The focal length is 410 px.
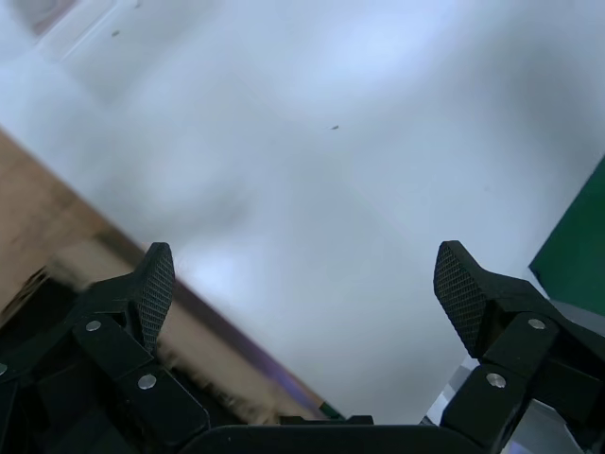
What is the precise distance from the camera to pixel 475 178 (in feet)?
1.557

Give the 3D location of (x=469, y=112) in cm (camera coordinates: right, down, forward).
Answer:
(18.2, -12.6, 46.8)

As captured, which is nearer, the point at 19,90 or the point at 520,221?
the point at 19,90

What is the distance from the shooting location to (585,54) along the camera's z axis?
1.721 feet

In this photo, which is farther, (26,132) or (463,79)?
(463,79)

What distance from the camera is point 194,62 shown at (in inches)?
14.78

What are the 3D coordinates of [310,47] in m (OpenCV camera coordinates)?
(0.007, -0.176, 0.407)

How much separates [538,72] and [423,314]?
0.313m

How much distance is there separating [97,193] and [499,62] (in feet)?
1.481

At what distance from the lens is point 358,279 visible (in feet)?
1.436

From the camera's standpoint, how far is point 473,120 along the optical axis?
47.0 centimetres

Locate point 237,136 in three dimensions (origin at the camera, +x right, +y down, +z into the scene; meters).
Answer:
(-0.063, -0.086, 0.392)

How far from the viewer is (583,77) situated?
20.78 inches

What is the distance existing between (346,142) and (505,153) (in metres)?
0.196

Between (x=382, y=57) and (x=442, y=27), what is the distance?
81mm

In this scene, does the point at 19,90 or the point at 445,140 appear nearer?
the point at 19,90

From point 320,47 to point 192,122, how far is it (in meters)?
0.148

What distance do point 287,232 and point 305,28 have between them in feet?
0.658

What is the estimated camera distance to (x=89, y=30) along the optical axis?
0.346 m

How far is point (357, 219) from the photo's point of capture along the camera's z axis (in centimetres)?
43.4

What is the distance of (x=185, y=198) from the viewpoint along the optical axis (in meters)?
0.383
